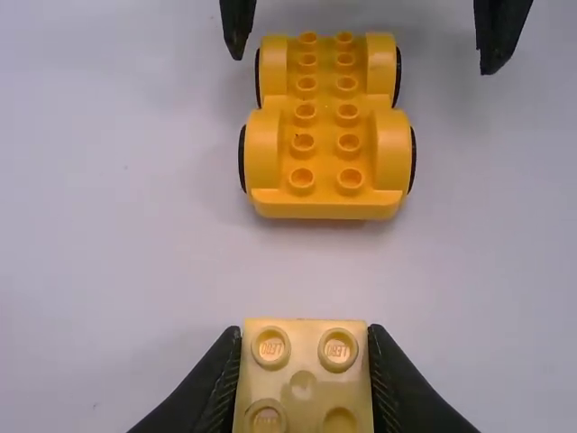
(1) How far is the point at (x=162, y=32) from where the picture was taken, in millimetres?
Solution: 207 millimetres
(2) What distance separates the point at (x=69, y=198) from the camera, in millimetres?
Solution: 145 millimetres
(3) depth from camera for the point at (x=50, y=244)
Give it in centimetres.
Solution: 13.4 centimetres
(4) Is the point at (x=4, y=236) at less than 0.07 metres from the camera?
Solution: No
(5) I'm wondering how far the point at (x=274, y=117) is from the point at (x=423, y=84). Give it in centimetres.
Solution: 9.5 centimetres
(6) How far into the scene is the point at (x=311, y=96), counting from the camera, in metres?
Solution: 0.141 metres
